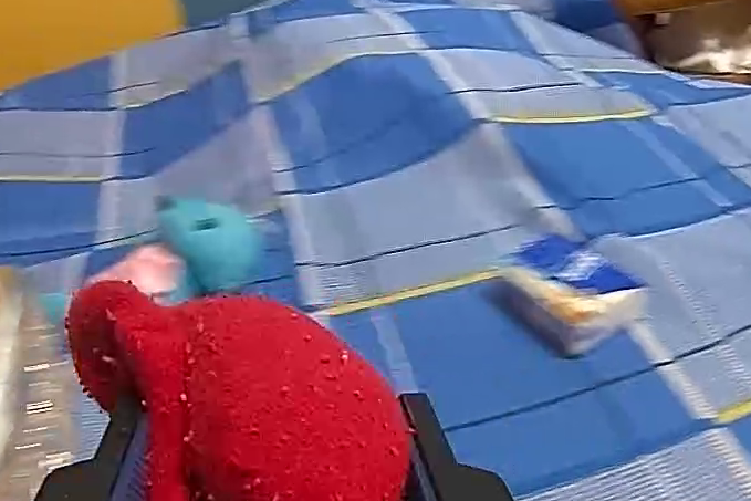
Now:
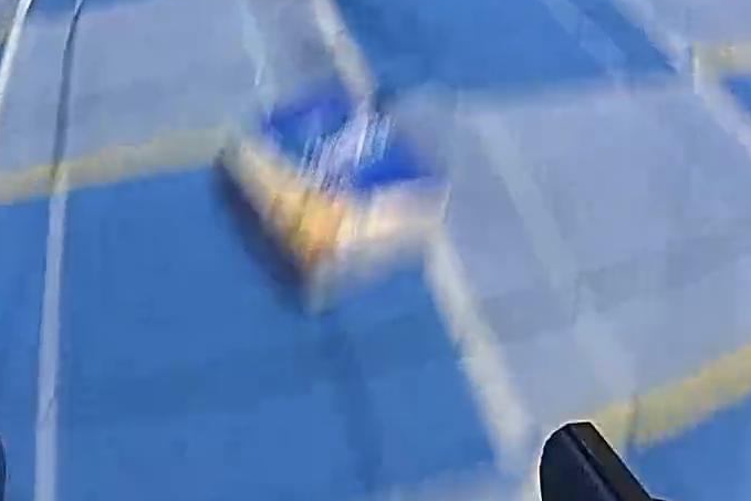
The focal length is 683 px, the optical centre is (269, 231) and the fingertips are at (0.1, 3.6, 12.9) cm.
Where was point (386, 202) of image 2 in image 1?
[613, 299]
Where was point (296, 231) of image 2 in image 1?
[556, 316]
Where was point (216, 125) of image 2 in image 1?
[476, 264]
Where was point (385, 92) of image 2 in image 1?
[588, 237]
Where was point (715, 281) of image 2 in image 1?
out of view
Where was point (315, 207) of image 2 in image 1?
[568, 303]
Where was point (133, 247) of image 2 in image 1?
[447, 337]
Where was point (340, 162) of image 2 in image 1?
[578, 279]
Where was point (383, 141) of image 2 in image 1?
[598, 261]
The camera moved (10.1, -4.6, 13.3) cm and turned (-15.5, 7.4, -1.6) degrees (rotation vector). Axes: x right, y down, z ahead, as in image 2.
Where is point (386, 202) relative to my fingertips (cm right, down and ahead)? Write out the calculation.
In image 1: (613, 299)
Lens distortion: too large to triangulate
Depth by eye ~ 21.3 cm
Right of the camera = (x - centre x) * depth / focal length = (386 - 269) * 21.3 / 683 = 3.6 cm
Down from the camera = (y - centre y) * depth / focal length = (202 - 231) * 21.3 / 683 = -0.9 cm
Offset = (right, down, depth) - fingertips = (3.6, -0.9, 21.3) - (0.1, 3.6, 12.9) = (3.5, -4.5, 8.4) cm
Would the fingertips close on that exact spot? no
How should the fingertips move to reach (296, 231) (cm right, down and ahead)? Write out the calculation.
In image 1: (556, 316)
Lens distortion: too large to triangulate
Depth by eye ~ 21.3 cm
Right of the camera = (x - centre x) * depth / focal length = (296 - 269) * 21.3 / 683 = 0.8 cm
Down from the camera = (y - centre y) * depth / focal length = (231 - 231) * 21.3 / 683 = 0.0 cm
Offset = (right, down, depth) - fingertips = (0.8, 0.0, 21.3) - (0.1, 3.6, 12.9) = (0.7, -3.6, 8.4) cm
Would the fingertips close on that exact spot? no
